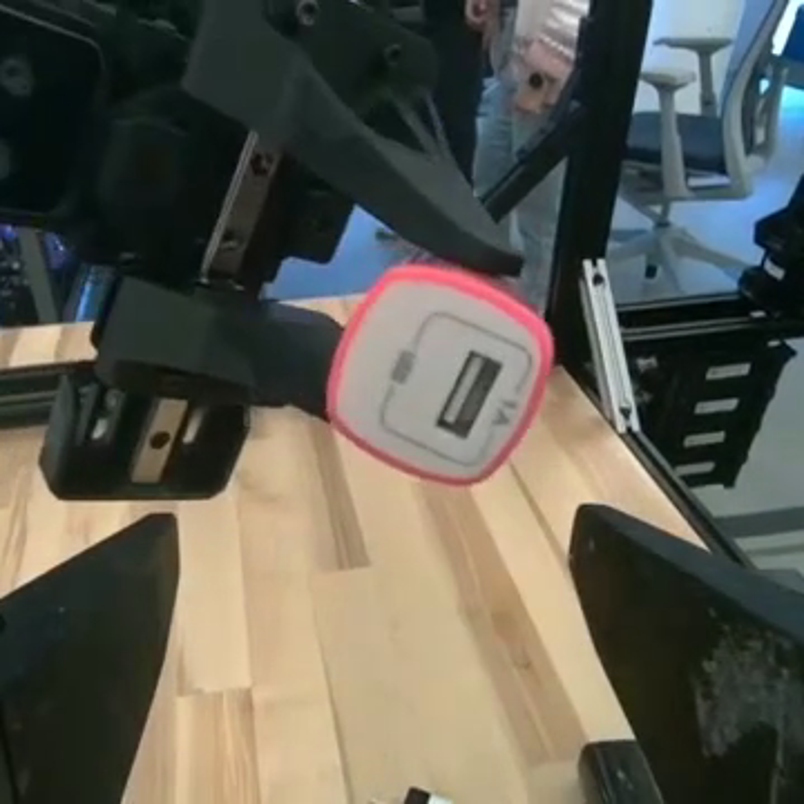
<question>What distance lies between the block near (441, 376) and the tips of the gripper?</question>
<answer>About 0.026m.</answer>
